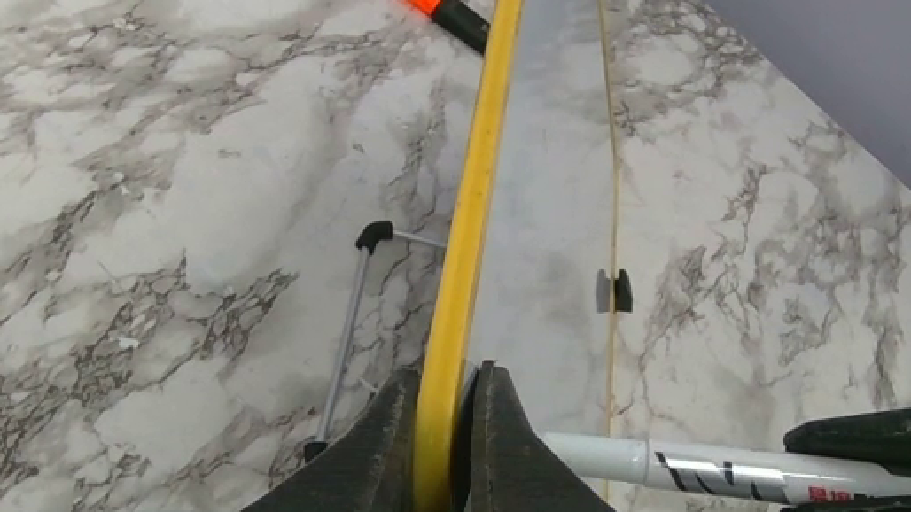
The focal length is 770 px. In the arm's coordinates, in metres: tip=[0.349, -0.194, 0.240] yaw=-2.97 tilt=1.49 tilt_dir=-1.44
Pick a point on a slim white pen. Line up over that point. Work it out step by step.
Slim white pen: pixel (768, 475)
Spot straight below the gripper: (448, 386)
Offset right in the picture ≈ 0.060 m
Offset up in the picture ≈ -0.015 m
Picture right, in the arm's axes = (cos(yaw), sin(yaw)) = (cos(-2.97), sin(-2.97)) = (-0.985, -0.171)
Picture up, in the arm's axes = (-sin(yaw), cos(yaw)) = (0.171, -0.985)
Move = offset right · picture right + offset up · picture up = 0.060 · (-0.985, -0.171) + (-0.015) · (0.171, -0.985) = (-0.062, 0.005) m
Goal = tip + move = (0.349, -0.194) + (-0.062, 0.005) = (0.287, -0.189) m
Length of the move = √((-0.062)² + 0.005²) = 0.062 m
Lined up to begin with (within 0.02 m)? 0.062 ≥ 0.02, so no
